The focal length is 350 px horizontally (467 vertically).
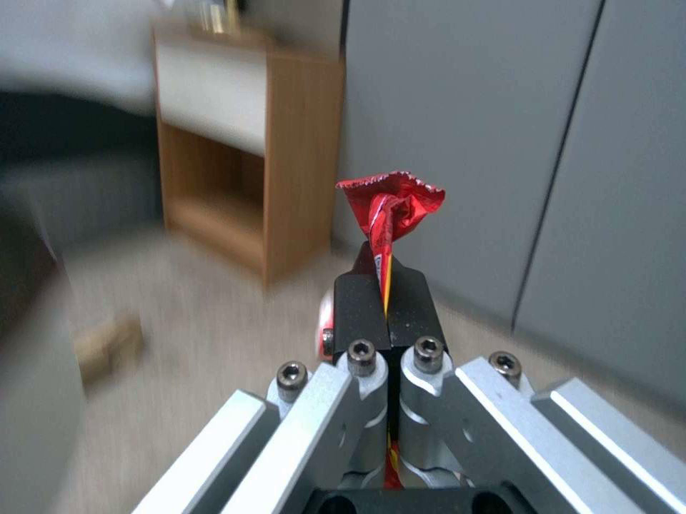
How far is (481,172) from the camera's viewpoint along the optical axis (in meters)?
0.725

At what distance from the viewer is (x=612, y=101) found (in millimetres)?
586

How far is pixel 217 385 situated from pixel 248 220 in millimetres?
386

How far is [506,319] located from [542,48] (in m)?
0.403

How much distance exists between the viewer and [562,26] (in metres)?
0.581

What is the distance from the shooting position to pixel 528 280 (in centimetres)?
72.5

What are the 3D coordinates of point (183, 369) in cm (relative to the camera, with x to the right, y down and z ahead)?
(-24.7, 12.9, 52.8)

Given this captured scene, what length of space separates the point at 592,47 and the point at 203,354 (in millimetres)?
746

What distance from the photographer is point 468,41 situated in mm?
673

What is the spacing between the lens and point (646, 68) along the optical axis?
0.546 meters

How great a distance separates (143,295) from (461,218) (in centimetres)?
65.6

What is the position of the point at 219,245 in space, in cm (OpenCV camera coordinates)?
(-27.8, -1.9, 76.9)

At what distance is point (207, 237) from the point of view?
78.1 cm

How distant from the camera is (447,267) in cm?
81.7

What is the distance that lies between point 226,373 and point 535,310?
61.0 cm

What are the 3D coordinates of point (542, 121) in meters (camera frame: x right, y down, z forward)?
(0.370, -0.191, 0.645)

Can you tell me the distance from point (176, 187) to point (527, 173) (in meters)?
0.796

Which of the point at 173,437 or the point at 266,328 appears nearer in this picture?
the point at 173,437

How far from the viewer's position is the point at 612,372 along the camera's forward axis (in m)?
0.658

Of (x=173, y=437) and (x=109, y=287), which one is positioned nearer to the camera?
(x=173, y=437)
